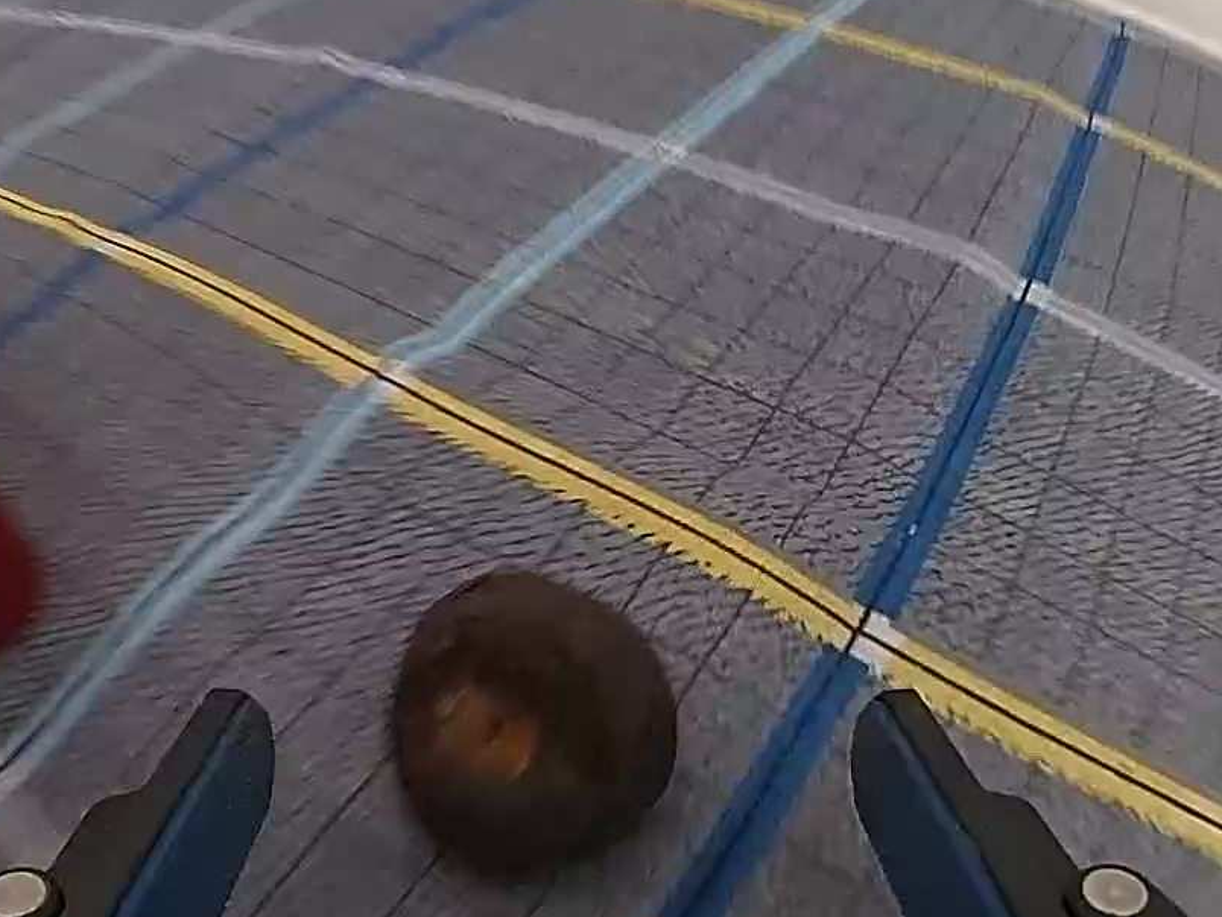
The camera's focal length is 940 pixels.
From where the picture was taken, the dark brown round fruit @ (534, 720) is about 113 millimeters away.
The depth of the plaid grey tablecloth @ (1025, 367) is 183 millimeters.
The breadth of the dark brown round fruit @ (534, 720) is about 37 millimeters.
